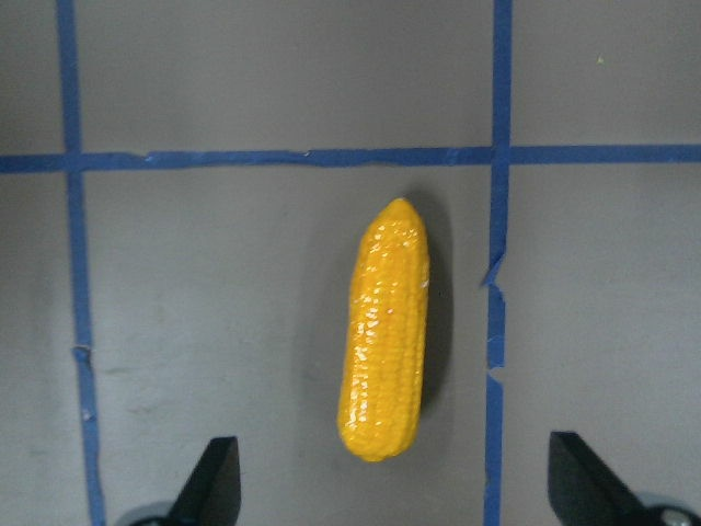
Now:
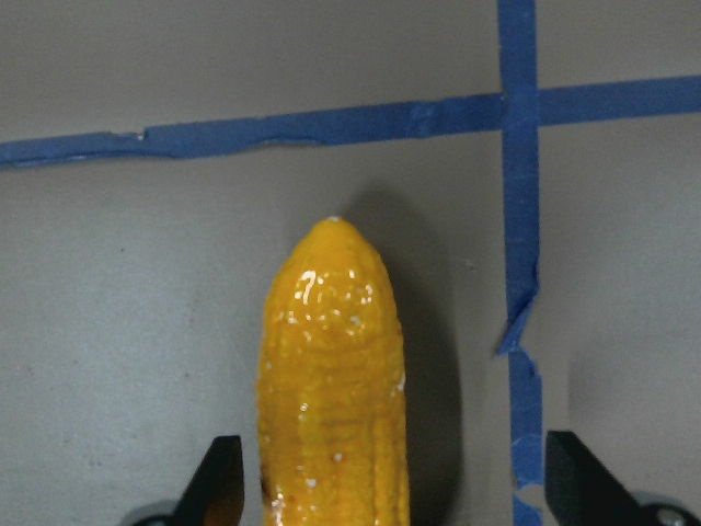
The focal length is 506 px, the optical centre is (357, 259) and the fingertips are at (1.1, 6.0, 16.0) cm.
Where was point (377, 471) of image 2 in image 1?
[408, 324]
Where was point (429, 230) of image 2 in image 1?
[448, 214]
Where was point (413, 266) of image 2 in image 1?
[436, 232]
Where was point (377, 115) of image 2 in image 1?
[429, 152]
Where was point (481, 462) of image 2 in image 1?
[466, 352]
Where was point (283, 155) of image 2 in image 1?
[378, 169]
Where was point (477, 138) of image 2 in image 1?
[478, 168]
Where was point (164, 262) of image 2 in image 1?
[309, 221]
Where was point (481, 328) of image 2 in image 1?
[472, 270]
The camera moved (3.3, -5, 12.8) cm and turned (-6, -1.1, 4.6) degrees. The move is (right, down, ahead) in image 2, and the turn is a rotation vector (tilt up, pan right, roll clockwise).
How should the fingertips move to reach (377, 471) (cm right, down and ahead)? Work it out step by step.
Match in image 1: (408, 324)
Lens distortion: small
Corrected for the turn = (408, 324) rotated by (6, 1.1, -4.6) degrees = (420, 266)
Disparity in y = 266 - 471 = -205 px
Pixels from centre = 266 - 259 = 7 px
Depth = (focal length × move down - pixels from centre × move ahead) / disparity = (506 × (-5) - 7 × 12.8) / (-205) = (-2530 - 89.6) / (-205) = -2619.6 / (-205) = 12.8 cm
Right of the camera = (x - centre x) × depth / focal length = (377 - 357) × 12.8 / 506 = 0.5 cm
Down from the camera = (y - centre y) × depth / focal length = (471 - 259) × 12.8 / 506 = 5.4 cm
Offset = (right, down, depth) - fingertips = (0.5, 5.4, 12.8) - (1.1, 6.0, 16.0) = (-0.6, -0.6, -3.2) cm
Would closing now pinch that exact spot? maybe
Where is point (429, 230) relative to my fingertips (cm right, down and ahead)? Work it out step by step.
Match in image 1: (448, 214)
Lens distortion: small
Corrected for the turn = (448, 214) rotated by (6, 1.1, -4.6) degrees = (453, 152)
Disparity in y = 152 - 230 = -78 px
Pixels from centre = 152 - 259 = -107 px
Depth = (focal length × move down - pixels from centre × move ahead) / disparity = (506 × (-5) - (-107) × 12.8) / (-78) = (-2530 - (-1369.6)) / (-78) = -1160.4 / (-78) = 14.9 cm
Right of the camera = (x - centre x) × depth / focal length = (429 - 357) × 14.9 / 506 = 2.1 cm
Down from the camera = (y - centre y) × depth / focal length = (230 - 259) × 14.9 / 506 = -0.9 cm
Offset = (right, down, depth) - fingertips = (2.1, -0.9, 14.9) - (1.1, 6.0, 16.0) = (1.0, -6.9, -1.1) cm
Would closing now pinch that exact spot? no
